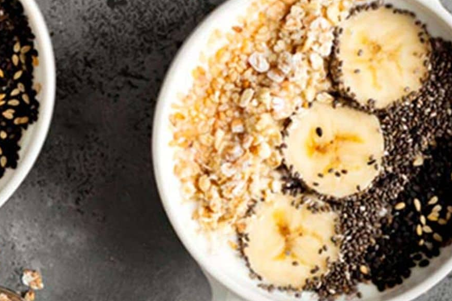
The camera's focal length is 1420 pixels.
At what distance from the camera does the breakfast bowl with toppings at x=327, y=144 appear? Reply in plain English.
Seen from the camera, the breakfast bowl with toppings at x=327, y=144 lies at a depth of 50.5cm.
Test: the banana slice at x=334, y=148 width greater than 1.5cm?
yes
